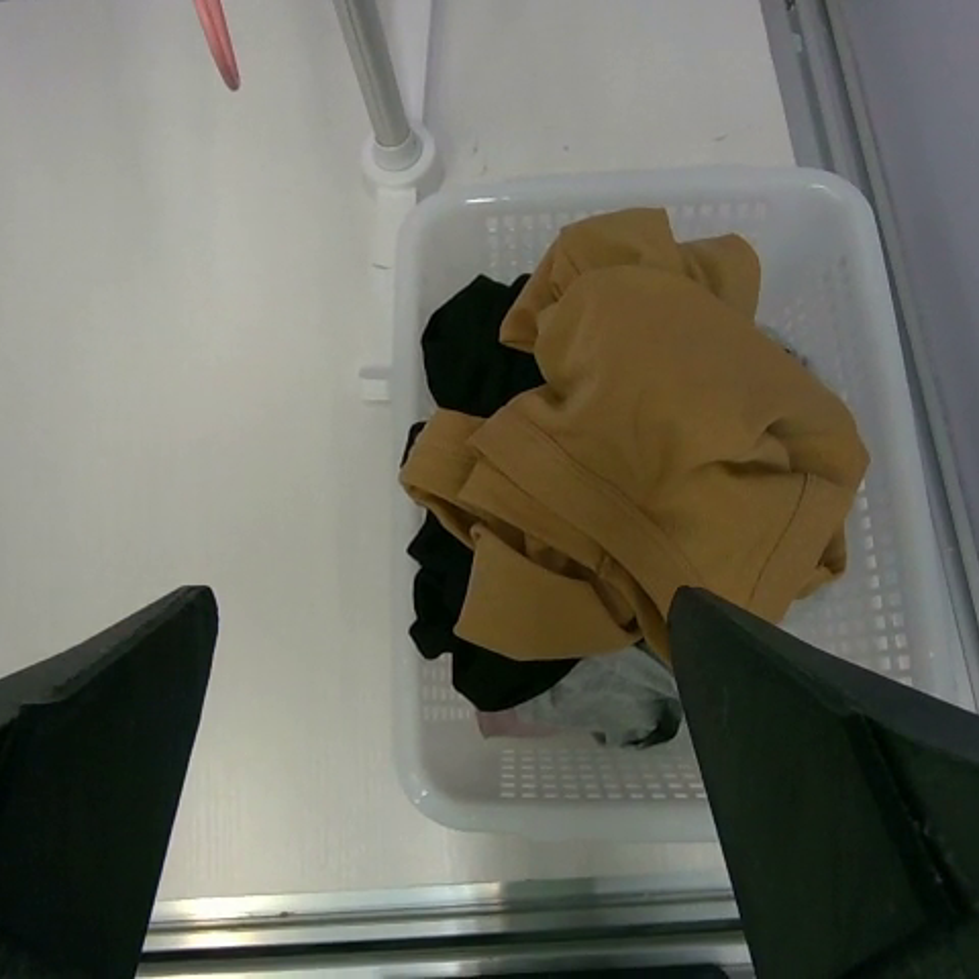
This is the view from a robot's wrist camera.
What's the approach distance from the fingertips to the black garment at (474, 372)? 231 millimeters
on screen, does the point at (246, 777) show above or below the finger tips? below
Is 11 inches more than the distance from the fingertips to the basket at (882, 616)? no
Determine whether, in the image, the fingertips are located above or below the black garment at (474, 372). below
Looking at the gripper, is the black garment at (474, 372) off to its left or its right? right
